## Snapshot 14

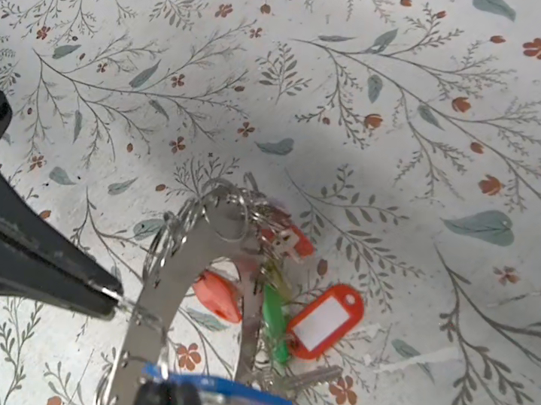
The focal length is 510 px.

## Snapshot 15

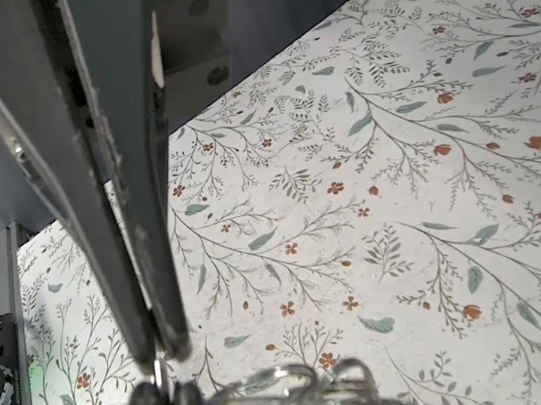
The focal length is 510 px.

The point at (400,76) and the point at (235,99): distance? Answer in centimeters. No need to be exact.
23 cm
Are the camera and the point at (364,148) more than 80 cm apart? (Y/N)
N
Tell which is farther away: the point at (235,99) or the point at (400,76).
the point at (235,99)
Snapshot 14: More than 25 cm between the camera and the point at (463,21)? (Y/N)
Y
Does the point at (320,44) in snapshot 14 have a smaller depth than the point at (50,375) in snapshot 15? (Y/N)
Y
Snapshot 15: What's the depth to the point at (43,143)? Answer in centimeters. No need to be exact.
9 cm
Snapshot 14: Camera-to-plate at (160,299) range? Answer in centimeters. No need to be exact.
16 cm
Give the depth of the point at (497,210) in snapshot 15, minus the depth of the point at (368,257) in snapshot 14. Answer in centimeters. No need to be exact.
15 cm
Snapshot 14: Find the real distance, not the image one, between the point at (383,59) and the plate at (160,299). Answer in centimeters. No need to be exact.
28 cm
